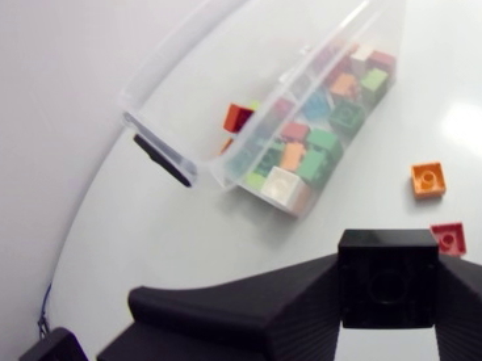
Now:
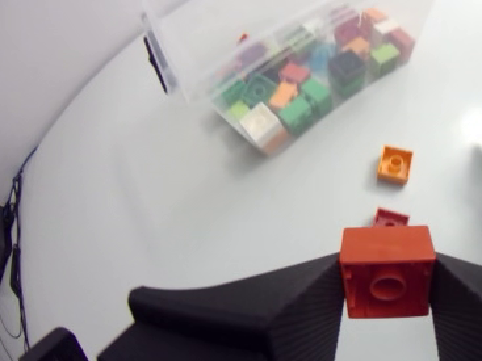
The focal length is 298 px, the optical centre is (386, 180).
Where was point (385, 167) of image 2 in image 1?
[419, 186]
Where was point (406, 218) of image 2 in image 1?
[459, 226]
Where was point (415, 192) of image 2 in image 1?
[455, 198]
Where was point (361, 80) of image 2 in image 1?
[361, 113]
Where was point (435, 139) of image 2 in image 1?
[452, 143]
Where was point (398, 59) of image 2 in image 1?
[388, 80]
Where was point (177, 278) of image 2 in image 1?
out of view
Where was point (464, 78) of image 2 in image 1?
[453, 76]
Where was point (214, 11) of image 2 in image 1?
[187, 92]
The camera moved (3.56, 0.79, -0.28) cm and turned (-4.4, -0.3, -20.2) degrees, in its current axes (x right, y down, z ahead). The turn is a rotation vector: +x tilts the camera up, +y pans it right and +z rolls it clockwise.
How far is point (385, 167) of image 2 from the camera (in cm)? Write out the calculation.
Same point in image 1: (419, 186)
Lens distortion: small
Corrected for the turn = (419, 186) rotated by (4.4, 0.3, 20.2) degrees = (420, 175)
Parallax in x = 420 - 385 = 35 px
Pixels from centre = 420 - 386 = 34 px
Depth = (focal length * move right - pixels from centre * move ahead) / parallax = (298 * 3.56 - 34 * (-0.28)) / 35 = (1060.88 - (-9.52)) / 35 = 1070.4 / 35 = 30.6 cm
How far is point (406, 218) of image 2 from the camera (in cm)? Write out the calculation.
Same point in image 1: (459, 226)
Lens distortion: small
Corrected for the turn = (459, 226) rotated by (4.4, 0.3, 20.2) degrees = (444, 226)
Parallax in x = 444 - 406 = 38 px
Pixels from centre = 444 - 386 = 58 px
Depth = (focal length * move right - pixels from centre * move ahead) / parallax = (298 * 3.56 - 58 * (-0.28)) / 38 = (1060.88 - (-16.24)) / 38 = 1077.12 / 38 = 28.3 cm
